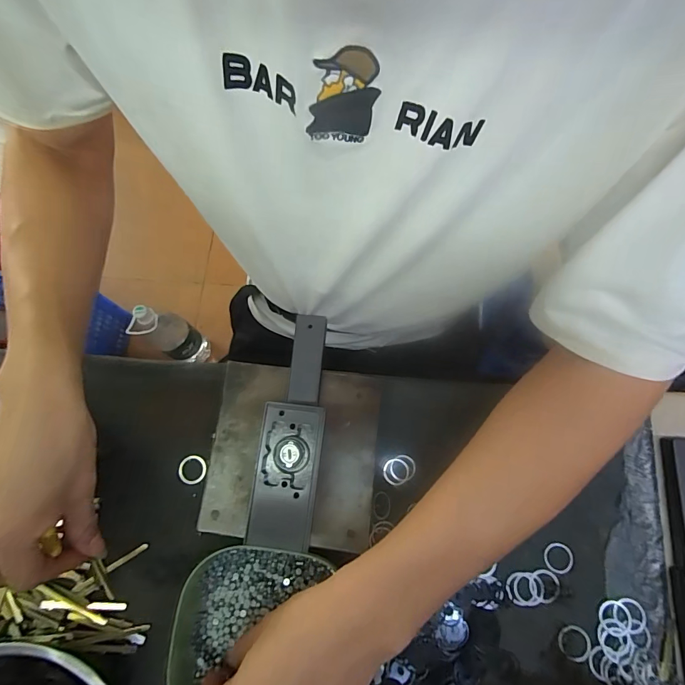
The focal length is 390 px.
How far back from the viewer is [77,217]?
0.352 meters

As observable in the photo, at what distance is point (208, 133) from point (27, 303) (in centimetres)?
19.7

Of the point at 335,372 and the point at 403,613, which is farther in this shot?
the point at 335,372

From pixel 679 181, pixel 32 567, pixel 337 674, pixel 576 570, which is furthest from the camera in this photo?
pixel 576 570

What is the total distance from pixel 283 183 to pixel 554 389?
24.6cm

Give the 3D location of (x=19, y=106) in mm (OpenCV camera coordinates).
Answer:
(-240, -176, 293)

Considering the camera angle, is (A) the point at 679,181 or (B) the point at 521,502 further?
(B) the point at 521,502

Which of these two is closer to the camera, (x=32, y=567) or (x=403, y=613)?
(x=403, y=613)

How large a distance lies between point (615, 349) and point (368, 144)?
0.205 metres

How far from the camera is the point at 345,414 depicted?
35.7cm

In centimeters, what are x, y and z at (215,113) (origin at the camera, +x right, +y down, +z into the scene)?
(-7.9, -14.2, 24.5)

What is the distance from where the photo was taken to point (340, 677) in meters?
0.232

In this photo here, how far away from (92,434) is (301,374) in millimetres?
169

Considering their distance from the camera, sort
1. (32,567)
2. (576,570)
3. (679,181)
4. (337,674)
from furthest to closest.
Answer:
(576,570)
(32,567)
(337,674)
(679,181)

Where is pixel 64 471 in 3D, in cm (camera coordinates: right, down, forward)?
(-19.8, 9.2, 28.2)

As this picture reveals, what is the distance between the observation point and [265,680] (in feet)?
0.771

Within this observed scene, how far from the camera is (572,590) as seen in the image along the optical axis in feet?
1.099

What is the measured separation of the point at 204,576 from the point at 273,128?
1.166ft

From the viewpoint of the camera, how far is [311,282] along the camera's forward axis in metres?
0.400

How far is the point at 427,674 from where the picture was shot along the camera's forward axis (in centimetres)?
32.0

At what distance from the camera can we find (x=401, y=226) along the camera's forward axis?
1.038ft

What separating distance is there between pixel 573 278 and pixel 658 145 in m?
0.080

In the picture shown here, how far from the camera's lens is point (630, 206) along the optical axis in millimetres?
212
